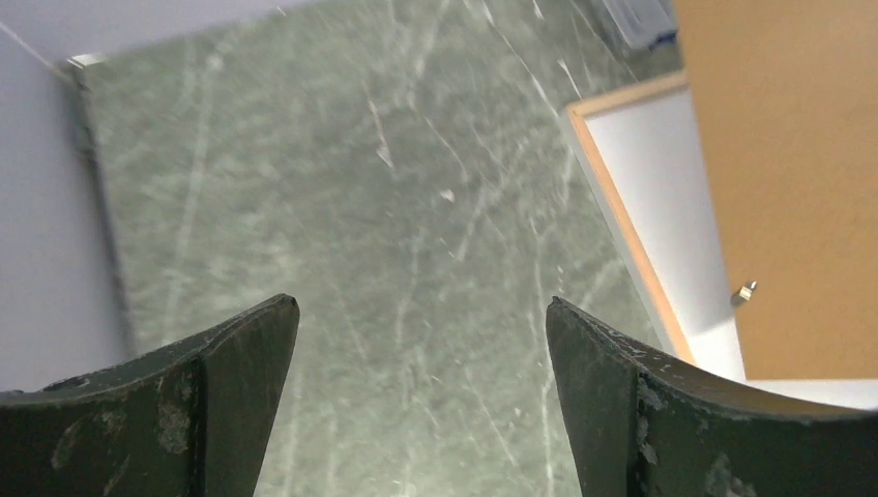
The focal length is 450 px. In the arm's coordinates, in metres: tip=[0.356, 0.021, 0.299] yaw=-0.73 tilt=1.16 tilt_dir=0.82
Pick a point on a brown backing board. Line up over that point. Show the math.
Brown backing board: at (782, 56)
Going straight down, the gripper lands at: (419, 350)
Error right in the image ≈ 0.218 m
Error up in the image ≈ 0.167 m
Image right, in the arm's axes = (cos(yaw), sin(yaw)) = (cos(-0.73), sin(-0.73)) = (0.745, -0.667)
Image up, in the arm's axes = (-sin(yaw), cos(yaw)) = (0.667, 0.745)
Move = error right × image right + error up × image up = 0.218 × (0.745, -0.667) + 0.167 × (0.667, 0.745) = (0.274, -0.021) m
Goal = tip + move = (0.356, 0.021) + (0.274, -0.021) = (0.630, 0.000) m
Length of the move = √(0.274² + (-0.021)²) = 0.275 m
Lined up already (within 0.02 m)? 0.275 ≥ 0.02, so no
